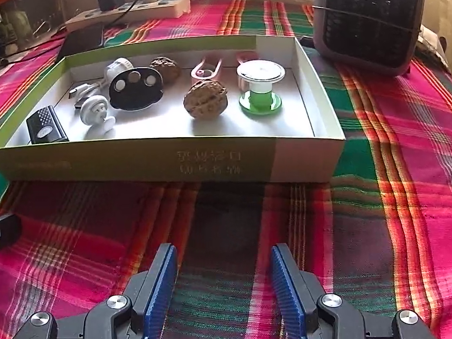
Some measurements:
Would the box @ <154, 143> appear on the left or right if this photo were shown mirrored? Right
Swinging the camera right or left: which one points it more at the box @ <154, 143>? Left
